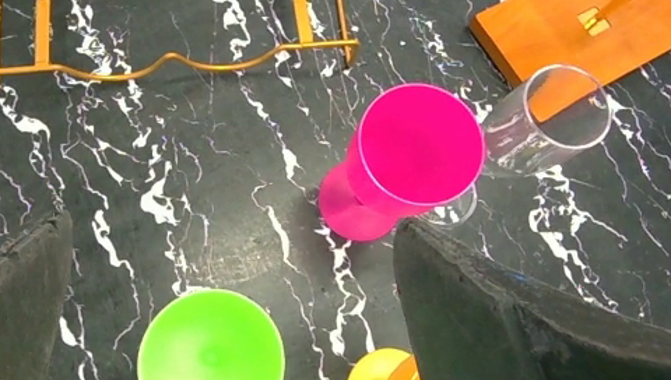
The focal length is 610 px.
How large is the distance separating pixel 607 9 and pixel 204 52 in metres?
0.38

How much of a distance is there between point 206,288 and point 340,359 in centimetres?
12.7

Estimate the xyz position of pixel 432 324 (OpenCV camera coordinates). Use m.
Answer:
(0.019, 0.027, 0.127)

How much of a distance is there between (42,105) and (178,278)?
0.20 metres

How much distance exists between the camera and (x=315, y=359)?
1.693 ft

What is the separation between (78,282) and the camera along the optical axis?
0.49 meters

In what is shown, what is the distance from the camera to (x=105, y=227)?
50.6 centimetres

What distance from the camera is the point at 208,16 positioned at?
0.58 m

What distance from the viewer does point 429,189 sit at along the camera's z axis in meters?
0.45

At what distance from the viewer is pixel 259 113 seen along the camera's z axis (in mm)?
561

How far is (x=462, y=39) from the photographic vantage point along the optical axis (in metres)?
0.62

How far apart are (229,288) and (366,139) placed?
17.7cm

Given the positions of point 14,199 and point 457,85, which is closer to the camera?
point 14,199

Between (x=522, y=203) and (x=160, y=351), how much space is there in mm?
375

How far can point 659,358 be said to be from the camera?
0.07 m

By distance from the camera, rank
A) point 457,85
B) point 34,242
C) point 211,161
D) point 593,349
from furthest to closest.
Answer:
point 457,85 > point 211,161 > point 34,242 > point 593,349

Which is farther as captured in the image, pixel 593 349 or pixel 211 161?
pixel 211 161

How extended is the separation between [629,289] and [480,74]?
0.773 ft

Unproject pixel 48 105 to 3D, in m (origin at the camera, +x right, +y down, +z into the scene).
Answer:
(-0.265, -0.077, 0.521)

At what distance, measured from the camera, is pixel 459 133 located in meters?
0.43

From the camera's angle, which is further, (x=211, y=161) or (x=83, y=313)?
(x=211, y=161)

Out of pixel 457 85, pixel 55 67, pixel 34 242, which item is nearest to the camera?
pixel 34 242

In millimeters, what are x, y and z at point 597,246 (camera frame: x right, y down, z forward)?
(233, 50, 593)
